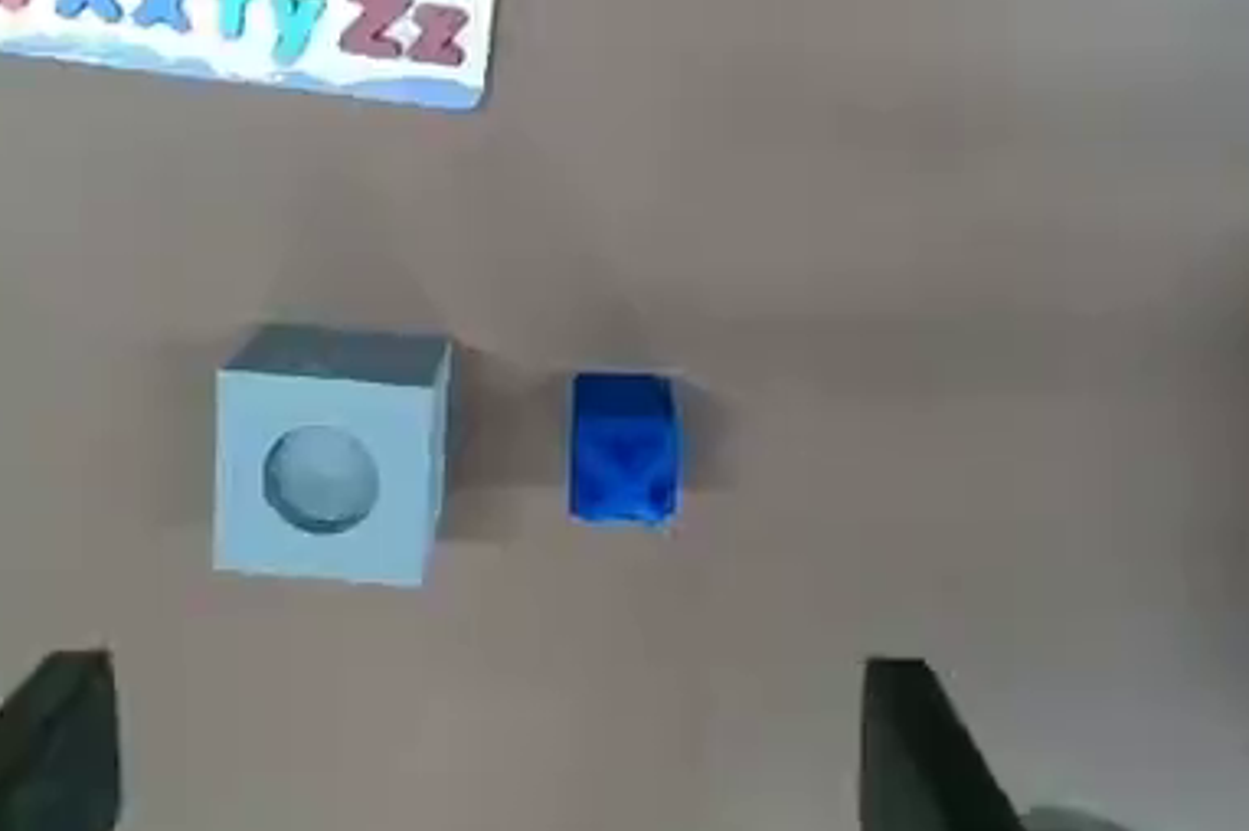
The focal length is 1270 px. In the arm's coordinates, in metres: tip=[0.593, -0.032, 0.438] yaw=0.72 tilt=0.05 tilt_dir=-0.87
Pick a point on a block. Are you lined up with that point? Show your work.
Block: at (331, 417)
Where the gripper would land: (563, 201)
Offset right in the picture: about -0.096 m
Offset up in the picture: about -0.081 m
Picture right, in the arm's axes = (cos(yaw), sin(yaw)) = (cos(0.72), sin(0.72)) = (0.752, 0.659)
Picture up, in the arm's axes = (-sin(yaw), cos(yaw)) = (-0.659, 0.752)
Move = offset right * picture right + offset up * picture up = -0.096 * (0.752, 0.659) + (-0.081) * (-0.659, 0.752) = (-0.019, -0.124) m
Target = tip + move = (0.593, -0.032) + (-0.019, -0.124) = (0.574, -0.156) m
Length of the move = sqrt((-0.019)^2 + (-0.124)^2) = 0.125 m
Lined up (within 0.02 m)? 0.125 >= 0.02, so no
